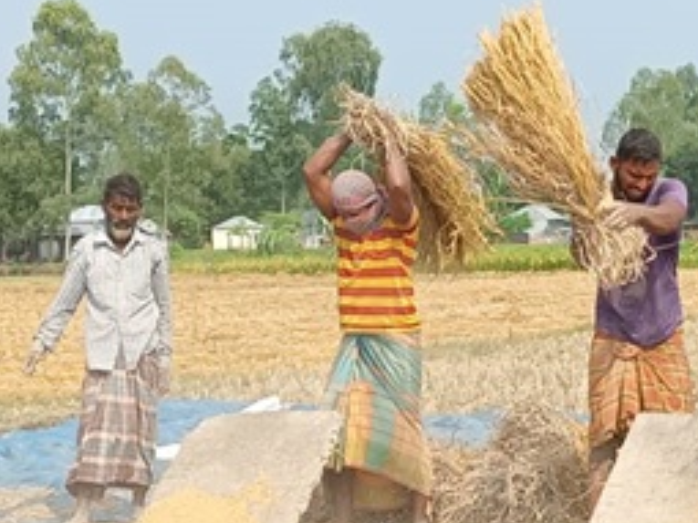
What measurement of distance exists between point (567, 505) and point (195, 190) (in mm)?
55516

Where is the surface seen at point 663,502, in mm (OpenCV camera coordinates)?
(1128, 863, 5628)

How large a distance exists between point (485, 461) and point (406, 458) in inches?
13.8

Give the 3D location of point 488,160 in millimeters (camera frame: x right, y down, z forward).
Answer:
(544, -393, 6214)

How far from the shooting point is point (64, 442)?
31.1 ft

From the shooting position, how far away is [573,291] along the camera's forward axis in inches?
1208

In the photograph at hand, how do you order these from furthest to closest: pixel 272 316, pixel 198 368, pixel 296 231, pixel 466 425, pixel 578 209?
pixel 296 231, pixel 272 316, pixel 198 368, pixel 466 425, pixel 578 209

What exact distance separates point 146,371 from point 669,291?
2365mm

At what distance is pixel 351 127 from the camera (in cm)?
644

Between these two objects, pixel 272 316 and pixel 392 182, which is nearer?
pixel 392 182

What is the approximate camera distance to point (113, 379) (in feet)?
23.0

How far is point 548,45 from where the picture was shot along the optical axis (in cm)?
613

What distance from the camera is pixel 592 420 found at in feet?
20.5

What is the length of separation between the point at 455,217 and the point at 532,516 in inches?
50.9

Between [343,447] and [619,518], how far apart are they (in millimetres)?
1329

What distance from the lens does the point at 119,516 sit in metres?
7.23

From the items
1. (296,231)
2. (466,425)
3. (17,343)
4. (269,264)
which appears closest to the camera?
(466,425)

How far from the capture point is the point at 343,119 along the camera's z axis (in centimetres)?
647

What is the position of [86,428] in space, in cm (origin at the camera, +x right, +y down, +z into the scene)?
(-112, 72, 698)

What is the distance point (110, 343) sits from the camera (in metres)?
7.04

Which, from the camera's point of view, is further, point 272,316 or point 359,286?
point 272,316

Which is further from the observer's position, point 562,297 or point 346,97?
point 562,297

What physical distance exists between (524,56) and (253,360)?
1190cm
